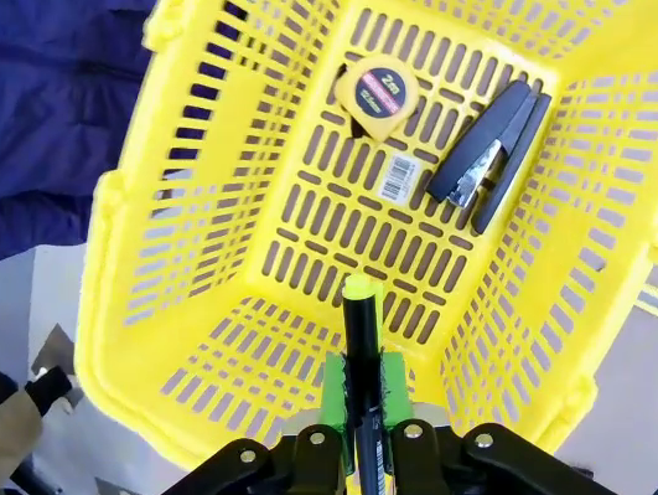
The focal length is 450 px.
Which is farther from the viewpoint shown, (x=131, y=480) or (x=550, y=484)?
(x=131, y=480)

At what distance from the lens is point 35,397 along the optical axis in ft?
4.673

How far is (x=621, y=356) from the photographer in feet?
1.180

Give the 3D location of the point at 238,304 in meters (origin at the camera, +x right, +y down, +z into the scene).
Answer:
(-0.076, 0.048, 0.371)

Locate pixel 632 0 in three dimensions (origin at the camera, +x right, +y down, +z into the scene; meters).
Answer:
(0.162, -0.132, 0.175)

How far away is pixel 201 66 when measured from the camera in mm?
219

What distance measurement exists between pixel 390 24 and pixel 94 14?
9.94 inches

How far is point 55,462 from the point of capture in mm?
1864

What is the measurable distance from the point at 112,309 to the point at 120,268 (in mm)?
26

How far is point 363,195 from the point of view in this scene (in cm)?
37.0

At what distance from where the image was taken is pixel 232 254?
360mm

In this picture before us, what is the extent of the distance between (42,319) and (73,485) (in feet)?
3.271

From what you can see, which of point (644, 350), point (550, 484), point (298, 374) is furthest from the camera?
point (644, 350)

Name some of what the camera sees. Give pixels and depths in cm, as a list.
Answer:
- pen (363, 354): 13.6 cm
- basket (188, 195): 26.0 cm

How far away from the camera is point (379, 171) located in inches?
14.25

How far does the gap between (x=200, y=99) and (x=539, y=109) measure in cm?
24.0

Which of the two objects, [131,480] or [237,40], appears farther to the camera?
[131,480]

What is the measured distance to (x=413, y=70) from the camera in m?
0.340
